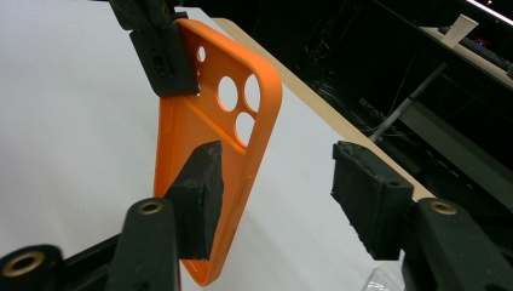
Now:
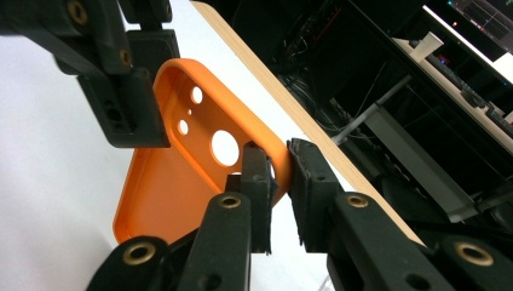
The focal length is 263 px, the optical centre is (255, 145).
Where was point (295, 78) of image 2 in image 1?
[321, 82]
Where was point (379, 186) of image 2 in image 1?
[423, 182]
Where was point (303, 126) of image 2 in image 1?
[332, 123]
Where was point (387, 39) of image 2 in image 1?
[414, 29]
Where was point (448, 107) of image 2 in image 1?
[493, 90]
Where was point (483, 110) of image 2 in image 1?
out of view
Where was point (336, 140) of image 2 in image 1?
[372, 140]
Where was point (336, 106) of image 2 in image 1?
[367, 105]
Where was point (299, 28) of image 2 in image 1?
[319, 33]
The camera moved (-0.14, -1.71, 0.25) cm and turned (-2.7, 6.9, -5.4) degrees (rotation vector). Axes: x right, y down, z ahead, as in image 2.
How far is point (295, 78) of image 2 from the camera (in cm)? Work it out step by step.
Match in image 1: (321, 82)
Lens distortion: small
Corrected for the turn = (321, 82) rotated by (2.7, -6.9, 5.4) degrees = (295, 75)
Shift in y = 75 - 78 = -3 px, too small to triangulate
Depth by eye ≈ 205.7 cm
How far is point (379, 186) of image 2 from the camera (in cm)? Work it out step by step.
Match in image 1: (423, 182)
Lens distortion: small
Corrected for the turn = (423, 182) rotated by (2.7, -6.9, 5.4) degrees = (377, 181)
Shift in y = 181 - 186 = -5 px, too small to triangulate
Depth by eye ≈ 96.1 cm
